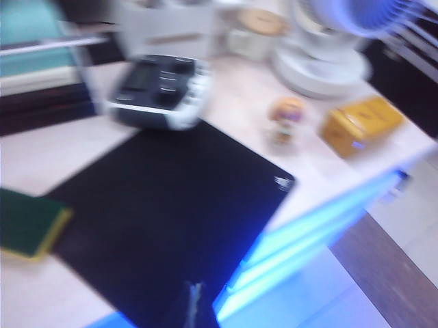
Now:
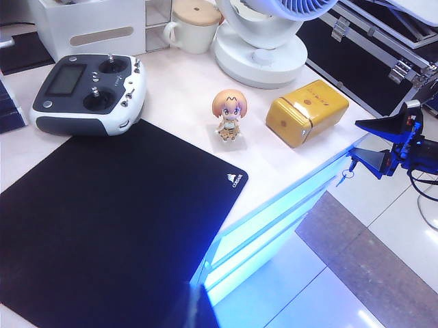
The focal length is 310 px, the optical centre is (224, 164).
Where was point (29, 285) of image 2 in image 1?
[98, 256]
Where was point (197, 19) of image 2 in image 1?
[259, 28]
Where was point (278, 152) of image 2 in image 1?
[328, 162]
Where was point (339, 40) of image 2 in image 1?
[394, 59]
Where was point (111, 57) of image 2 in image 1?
[179, 58]
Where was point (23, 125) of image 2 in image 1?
[98, 114]
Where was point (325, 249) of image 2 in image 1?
[357, 267]
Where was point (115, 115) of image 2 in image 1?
[179, 111]
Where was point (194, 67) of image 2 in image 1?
[252, 73]
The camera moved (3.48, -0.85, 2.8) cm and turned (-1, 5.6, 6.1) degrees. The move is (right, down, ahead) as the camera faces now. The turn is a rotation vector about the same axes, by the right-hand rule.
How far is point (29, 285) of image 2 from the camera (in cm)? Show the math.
In image 1: (98, 256)
Lens distortion: small
With the camera's turn undone = (98, 256) rotated by (1, -5.6, -6.1) degrees = (73, 269)
Shift in x = 73 - 29 = 44 px
Pixels from centre = 73 - 224 = -151 px
Depth = (focal length * move right - pixels from centre * move ahead) / shift = (310 * 3.48 - (-151) * 2.8) / 44 = (1078.8 - (-422.8)) / 44 = 1501.6 / 44 = 34.1 cm
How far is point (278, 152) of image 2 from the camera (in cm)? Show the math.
In image 1: (328, 162)
Lens distortion: small
With the camera's turn undone = (328, 162) rotated by (1, -5.6, -6.1) degrees = (294, 148)
Shift in x = 294 - 278 = 16 px
Pixels from centre = 294 - 224 = 70 px
Depth = (focal length * move right - pixels from centre * move ahead) / shift = (310 * 3.48 - 70 * 2.8) / 16 = (1078.8 - 196) / 16 = 882.8 / 16 = 55.2 cm
